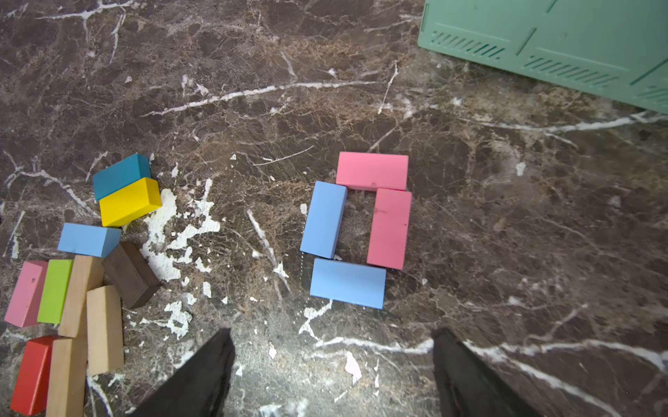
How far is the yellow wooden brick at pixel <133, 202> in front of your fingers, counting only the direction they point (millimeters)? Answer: About 159 mm.
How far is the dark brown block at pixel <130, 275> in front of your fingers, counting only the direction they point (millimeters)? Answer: About 115 mm.
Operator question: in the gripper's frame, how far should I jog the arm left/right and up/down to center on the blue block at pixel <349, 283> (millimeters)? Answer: It's 13 mm right and 49 mm down.
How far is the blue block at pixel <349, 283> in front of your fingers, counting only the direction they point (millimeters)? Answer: About 84 mm.
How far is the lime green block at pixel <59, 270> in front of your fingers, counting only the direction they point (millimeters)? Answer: About 130 mm.
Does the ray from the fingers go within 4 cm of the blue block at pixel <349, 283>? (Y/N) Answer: N
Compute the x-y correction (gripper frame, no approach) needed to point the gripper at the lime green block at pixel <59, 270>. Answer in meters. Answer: Go 0.29 m left and 0.08 m down.
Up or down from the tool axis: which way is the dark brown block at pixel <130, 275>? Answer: The gripper should go down.
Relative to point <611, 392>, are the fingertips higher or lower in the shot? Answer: The fingertips are higher in the shot.
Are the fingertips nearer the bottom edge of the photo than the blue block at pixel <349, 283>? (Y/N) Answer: Y.
